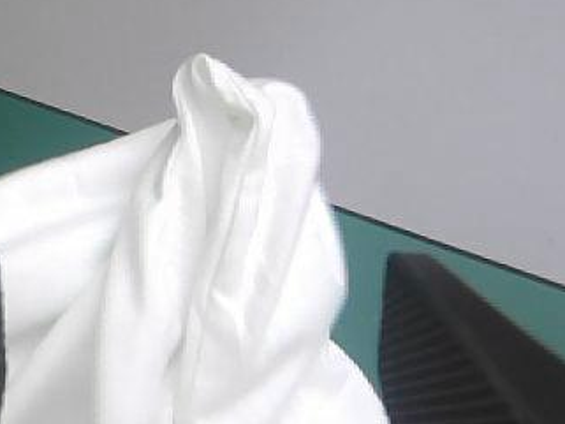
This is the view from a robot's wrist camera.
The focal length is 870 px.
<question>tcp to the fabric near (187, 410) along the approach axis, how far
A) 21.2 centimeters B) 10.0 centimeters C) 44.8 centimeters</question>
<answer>B)</answer>
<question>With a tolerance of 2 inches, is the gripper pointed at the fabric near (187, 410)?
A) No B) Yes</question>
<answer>A)</answer>
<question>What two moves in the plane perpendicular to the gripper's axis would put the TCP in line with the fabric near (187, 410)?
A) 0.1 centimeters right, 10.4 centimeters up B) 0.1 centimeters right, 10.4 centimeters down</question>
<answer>B)</answer>
